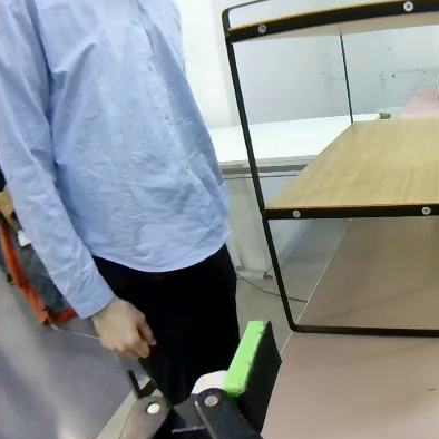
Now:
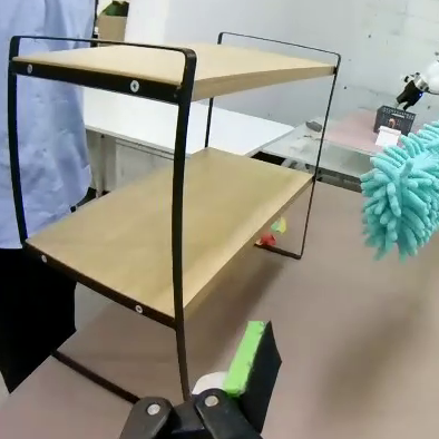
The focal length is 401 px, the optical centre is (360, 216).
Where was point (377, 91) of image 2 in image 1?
[424, 69]
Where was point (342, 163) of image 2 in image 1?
hidden
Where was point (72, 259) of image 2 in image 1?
[330, 201]
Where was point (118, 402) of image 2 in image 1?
[388, 340]
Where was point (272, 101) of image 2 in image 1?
[329, 110]
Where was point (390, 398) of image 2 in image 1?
out of view
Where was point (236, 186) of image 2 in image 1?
[411, 133]
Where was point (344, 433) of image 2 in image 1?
out of view
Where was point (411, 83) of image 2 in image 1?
out of view
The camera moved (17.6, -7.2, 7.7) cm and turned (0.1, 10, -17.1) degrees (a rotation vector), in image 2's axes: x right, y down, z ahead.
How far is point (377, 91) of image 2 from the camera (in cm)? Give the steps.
Match in image 1: (424, 69)
Lens distortion: too large to triangulate
Depth ≈ 325.0 cm
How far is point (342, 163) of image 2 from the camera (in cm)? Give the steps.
Match in image 1: hidden, so can't triangulate
Depth ≈ 196.1 cm
